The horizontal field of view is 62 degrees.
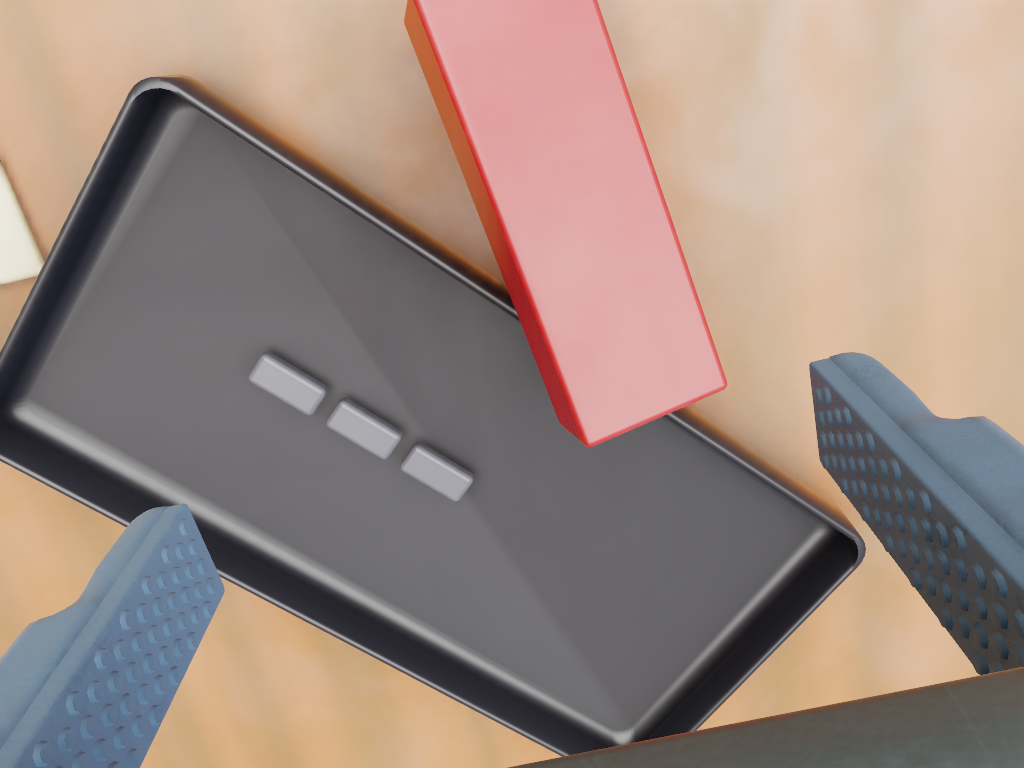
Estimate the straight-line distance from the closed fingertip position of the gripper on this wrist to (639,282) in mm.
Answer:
99

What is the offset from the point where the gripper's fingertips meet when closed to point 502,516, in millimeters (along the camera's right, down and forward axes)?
(-2, 32, 163)

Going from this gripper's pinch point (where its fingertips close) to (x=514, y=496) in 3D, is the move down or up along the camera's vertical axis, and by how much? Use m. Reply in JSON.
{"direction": "down", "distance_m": 0.024}

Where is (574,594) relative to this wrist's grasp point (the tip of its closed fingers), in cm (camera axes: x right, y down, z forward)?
(2.6, 6.4, 17.6)

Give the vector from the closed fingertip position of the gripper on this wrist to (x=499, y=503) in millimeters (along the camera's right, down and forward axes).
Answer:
(-3, 27, 161)

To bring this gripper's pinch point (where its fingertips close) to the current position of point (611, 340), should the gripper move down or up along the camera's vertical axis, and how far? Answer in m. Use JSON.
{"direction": "up", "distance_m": 0.029}

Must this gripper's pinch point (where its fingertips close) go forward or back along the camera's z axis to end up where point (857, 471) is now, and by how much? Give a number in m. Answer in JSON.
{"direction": "back", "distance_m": 0.024}

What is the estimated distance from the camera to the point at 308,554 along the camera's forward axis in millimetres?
320

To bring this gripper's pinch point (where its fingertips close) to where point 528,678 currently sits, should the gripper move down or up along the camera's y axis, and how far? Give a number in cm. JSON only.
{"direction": "down", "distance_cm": 10.1}

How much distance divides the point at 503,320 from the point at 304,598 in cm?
12.7

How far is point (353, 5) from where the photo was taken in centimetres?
25.2

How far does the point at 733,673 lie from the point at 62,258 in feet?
0.899

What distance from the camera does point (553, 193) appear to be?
0.224 metres

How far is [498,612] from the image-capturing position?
1.084ft

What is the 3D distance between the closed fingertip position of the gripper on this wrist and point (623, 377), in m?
0.092

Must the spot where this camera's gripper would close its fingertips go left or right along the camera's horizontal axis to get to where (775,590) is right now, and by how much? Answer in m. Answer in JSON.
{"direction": "right", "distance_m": 0.103}

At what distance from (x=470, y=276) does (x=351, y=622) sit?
0.142 meters

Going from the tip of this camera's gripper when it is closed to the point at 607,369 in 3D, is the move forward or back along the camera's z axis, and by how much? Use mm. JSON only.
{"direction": "forward", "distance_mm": 82}

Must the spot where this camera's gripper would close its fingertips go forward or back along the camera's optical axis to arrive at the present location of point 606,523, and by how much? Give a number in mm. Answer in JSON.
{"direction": "forward", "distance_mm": 164}

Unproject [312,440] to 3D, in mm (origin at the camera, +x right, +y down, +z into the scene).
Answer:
(-71, 20, 302)
